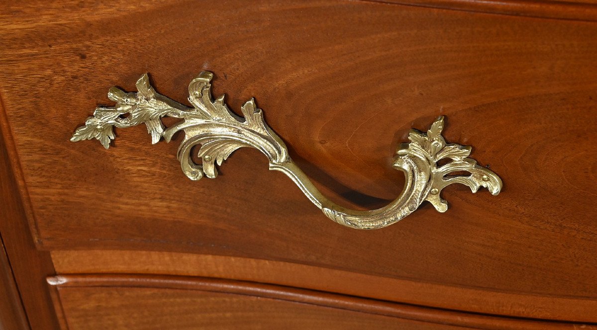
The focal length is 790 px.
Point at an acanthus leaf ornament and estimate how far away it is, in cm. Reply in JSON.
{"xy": [264, 139], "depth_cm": 32.1}
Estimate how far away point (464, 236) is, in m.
0.336
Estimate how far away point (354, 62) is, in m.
0.299
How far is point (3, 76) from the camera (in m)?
0.321
